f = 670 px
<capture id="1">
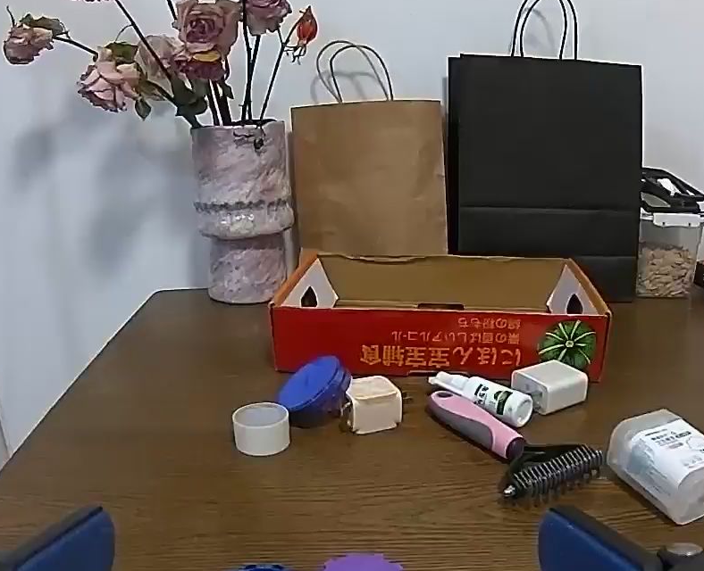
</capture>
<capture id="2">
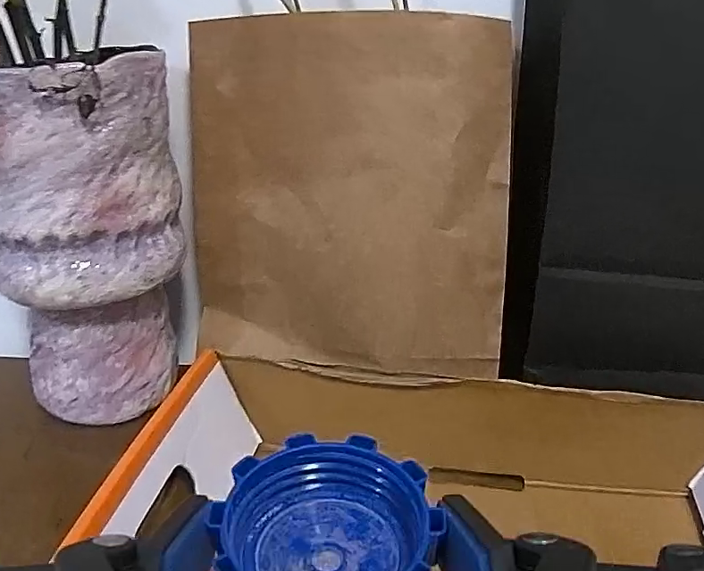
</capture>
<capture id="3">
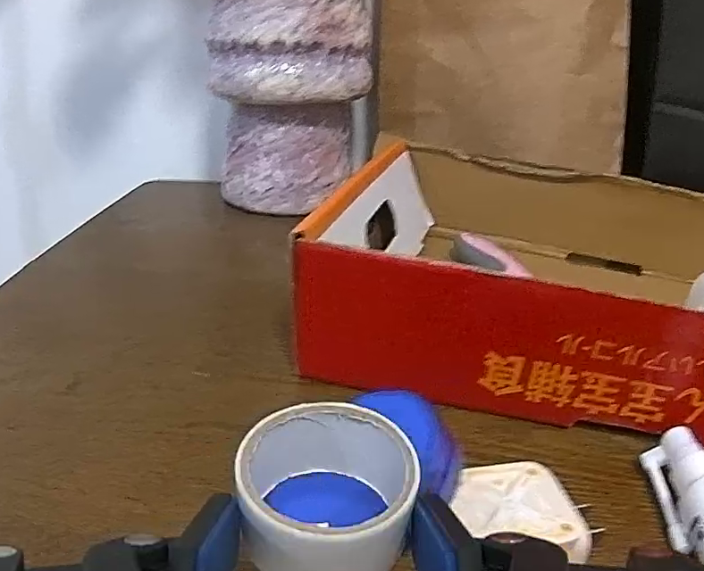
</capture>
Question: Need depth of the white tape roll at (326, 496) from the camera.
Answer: 15.3 centimetres

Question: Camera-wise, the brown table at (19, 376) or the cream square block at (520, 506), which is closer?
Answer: The cream square block

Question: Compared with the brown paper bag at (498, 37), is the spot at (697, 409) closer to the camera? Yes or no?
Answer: Yes

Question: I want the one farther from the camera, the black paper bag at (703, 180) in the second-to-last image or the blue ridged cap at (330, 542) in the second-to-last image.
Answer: The black paper bag

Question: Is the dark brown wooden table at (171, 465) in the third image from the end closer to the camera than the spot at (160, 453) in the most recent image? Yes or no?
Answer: No

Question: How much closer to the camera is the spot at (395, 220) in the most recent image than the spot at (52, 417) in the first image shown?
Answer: 14.1 centimetres

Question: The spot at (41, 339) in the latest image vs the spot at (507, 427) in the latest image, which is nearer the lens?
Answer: The spot at (507, 427) in the latest image

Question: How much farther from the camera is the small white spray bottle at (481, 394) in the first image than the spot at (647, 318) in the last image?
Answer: 29.4 centimetres

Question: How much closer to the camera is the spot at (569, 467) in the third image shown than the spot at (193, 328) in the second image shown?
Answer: 23.0 centimetres

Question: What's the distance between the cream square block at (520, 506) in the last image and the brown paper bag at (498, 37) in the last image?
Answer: 39.9 centimetres

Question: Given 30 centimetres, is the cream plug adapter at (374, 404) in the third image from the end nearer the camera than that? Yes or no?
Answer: No

